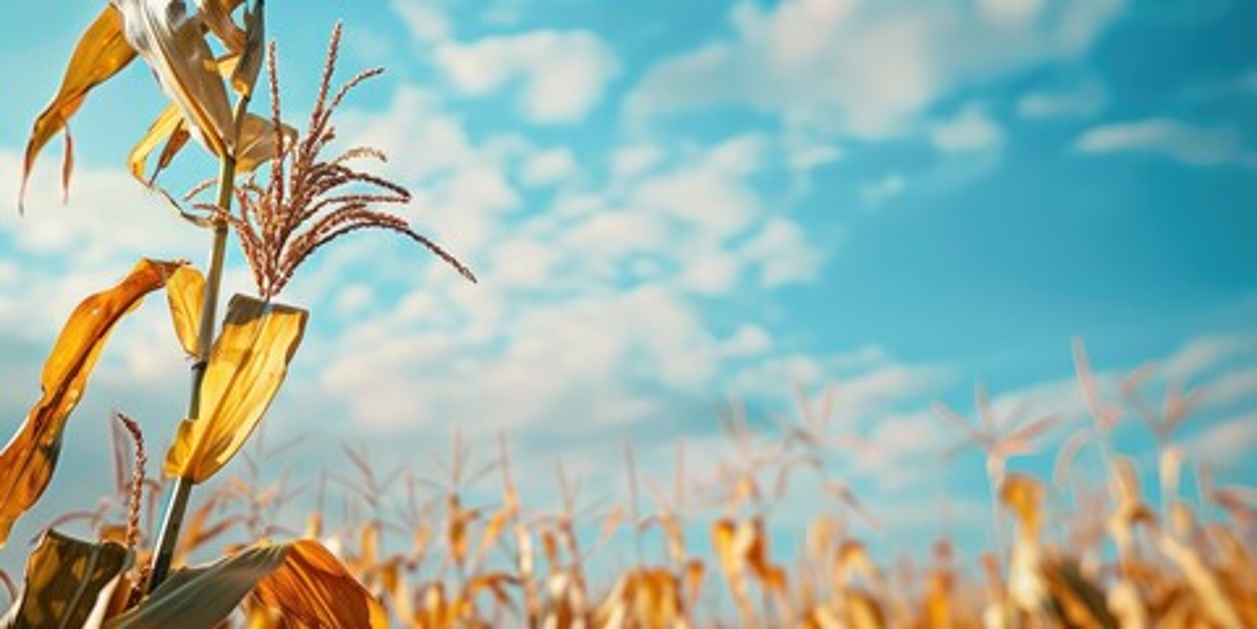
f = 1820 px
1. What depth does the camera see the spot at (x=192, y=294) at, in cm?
The camera is 212.6 cm from the spot at (x=192, y=294).
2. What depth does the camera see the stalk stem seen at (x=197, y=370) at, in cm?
The camera is 207.2 cm from the stalk stem seen at (x=197, y=370).
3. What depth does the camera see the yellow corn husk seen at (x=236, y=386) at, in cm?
The camera is 206.5 cm from the yellow corn husk seen at (x=236, y=386).
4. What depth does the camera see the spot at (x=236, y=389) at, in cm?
The camera is 206.5 cm from the spot at (x=236, y=389).
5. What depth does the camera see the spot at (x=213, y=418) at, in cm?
The camera is 205.9 cm from the spot at (x=213, y=418).
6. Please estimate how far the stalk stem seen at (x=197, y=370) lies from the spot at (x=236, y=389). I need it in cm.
I get 5.1 cm.
